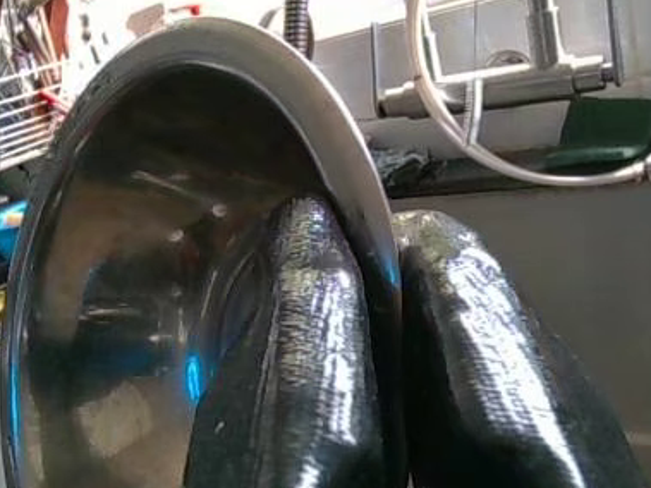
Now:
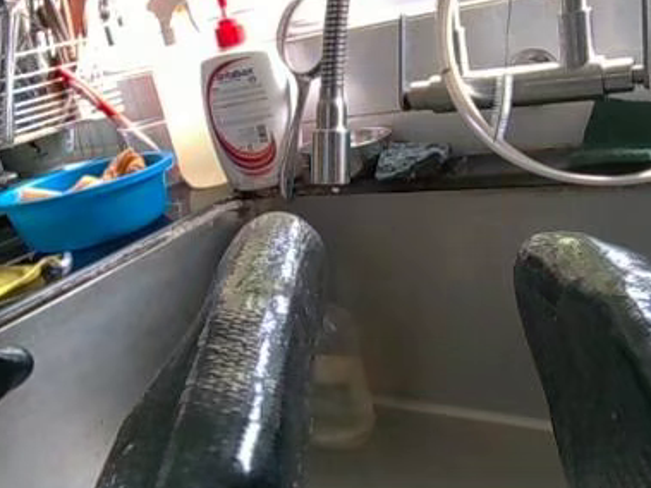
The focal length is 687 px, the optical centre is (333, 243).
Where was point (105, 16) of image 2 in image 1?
[86, 36]
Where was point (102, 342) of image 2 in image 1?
hidden
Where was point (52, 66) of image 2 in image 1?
[35, 89]
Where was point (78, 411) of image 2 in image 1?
hidden
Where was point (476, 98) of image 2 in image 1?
[449, 103]
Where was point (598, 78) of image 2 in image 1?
[568, 78]
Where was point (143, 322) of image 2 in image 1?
hidden
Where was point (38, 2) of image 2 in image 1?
[18, 27]
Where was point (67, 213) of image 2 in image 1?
hidden
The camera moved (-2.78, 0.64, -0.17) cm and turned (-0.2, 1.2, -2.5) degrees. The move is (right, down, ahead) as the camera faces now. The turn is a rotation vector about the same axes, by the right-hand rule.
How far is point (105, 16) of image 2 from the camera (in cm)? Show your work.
Same point in image 1: (86, 36)
Lens distortion: small
Corrected for the turn = (86, 36) rotated by (0.2, -1.2, 2.5) degrees = (79, 21)
Parallax in x = 79 − 105 = -26 px
Pixels from centre = 79 − 333 = -254 px
Depth = (focal length × move right − pixels from centre × move ahead) / parallax = (687 × (-2.78) − (-254) × (-0.17)) / (-26) = (-1909.86 − 43.18) / (-26) = -1953.04 / (-26) = 75.1 cm
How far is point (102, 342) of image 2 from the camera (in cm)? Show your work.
Same point in image 1: hidden, so can't triangulate
Depth by eye ≈ 53.4 cm
